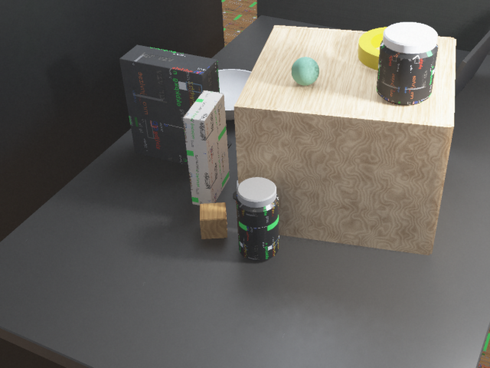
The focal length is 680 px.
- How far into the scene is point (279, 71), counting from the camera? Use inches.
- ~42.8 in.
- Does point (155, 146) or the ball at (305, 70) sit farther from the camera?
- Point (155, 146).
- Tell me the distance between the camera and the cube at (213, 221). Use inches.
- ~43.9 in.
